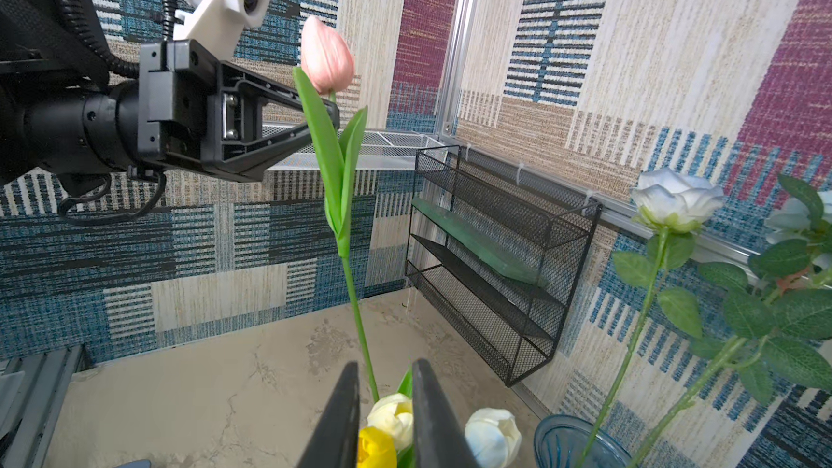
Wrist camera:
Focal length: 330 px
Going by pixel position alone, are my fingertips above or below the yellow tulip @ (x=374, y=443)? In the photo, the fingertips are above the yellow tulip @ (x=374, y=443).
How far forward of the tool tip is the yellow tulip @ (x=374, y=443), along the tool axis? Estimated 5.2 centimeters.
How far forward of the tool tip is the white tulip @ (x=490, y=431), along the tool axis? Estimated 7.1 centimeters.
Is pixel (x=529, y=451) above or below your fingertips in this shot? Pixel (x=529, y=451) appears below the fingertips in the shot.
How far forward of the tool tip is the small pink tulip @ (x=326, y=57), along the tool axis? Estimated 15.8 centimeters.
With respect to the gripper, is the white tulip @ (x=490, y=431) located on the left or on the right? The answer is right.
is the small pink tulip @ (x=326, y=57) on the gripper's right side No
